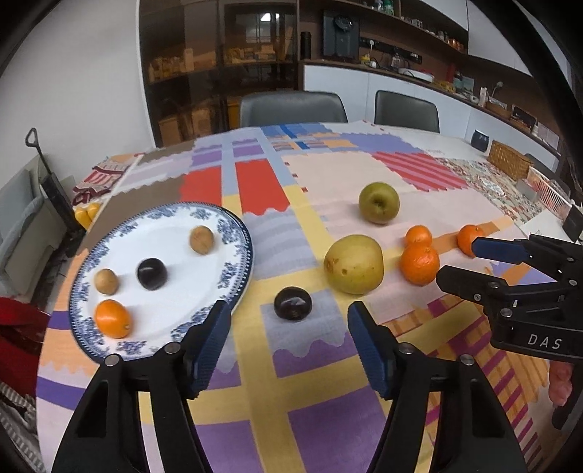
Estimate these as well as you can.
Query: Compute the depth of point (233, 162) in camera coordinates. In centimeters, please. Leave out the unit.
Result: 38.9
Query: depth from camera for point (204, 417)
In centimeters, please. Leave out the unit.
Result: 11.0
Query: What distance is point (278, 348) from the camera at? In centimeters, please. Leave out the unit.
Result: 15.1
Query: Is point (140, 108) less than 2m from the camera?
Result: yes
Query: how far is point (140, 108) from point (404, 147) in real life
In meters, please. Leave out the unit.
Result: 1.544
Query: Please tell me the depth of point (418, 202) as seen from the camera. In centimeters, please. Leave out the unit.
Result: 29.3
